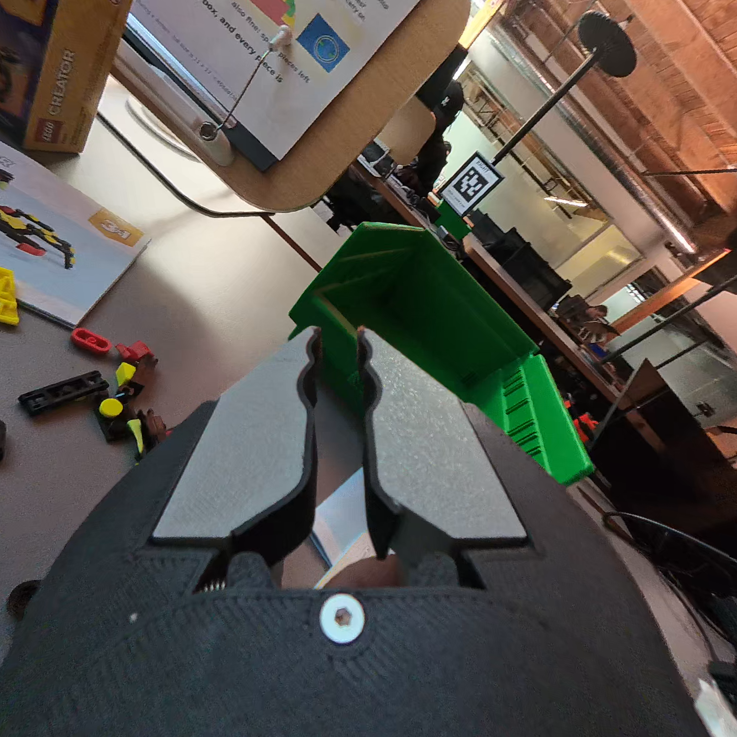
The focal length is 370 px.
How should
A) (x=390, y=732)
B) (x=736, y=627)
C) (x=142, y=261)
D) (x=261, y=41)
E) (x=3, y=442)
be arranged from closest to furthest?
(x=390, y=732) < (x=3, y=442) < (x=142, y=261) < (x=261, y=41) < (x=736, y=627)

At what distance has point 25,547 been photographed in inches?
4.13

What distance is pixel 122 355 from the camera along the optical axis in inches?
6.44

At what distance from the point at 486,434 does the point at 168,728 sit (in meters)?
0.07

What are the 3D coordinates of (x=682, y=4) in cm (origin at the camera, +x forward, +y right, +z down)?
(383.9, 307.0, -357.5)

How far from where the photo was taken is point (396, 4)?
0.860ft

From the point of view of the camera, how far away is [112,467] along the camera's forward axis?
0.445 ft

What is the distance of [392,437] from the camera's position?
0.09m

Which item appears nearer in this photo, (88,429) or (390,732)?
(390,732)

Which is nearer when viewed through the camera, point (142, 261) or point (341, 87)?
point (142, 261)

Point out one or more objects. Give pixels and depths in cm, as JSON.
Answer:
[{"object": "booklet", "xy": [45, 222], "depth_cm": 18.3}, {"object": "green bin", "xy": [424, 307], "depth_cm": 50.3}]

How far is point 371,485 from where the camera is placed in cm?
7.4

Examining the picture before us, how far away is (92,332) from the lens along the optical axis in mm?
165

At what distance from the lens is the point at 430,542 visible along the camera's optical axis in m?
0.07

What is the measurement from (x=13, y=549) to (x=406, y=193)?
6.342 ft

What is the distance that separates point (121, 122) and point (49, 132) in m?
0.12

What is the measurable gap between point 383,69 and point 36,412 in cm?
30.4

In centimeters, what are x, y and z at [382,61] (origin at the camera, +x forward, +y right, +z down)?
(26.7, 1.0, -22.3)
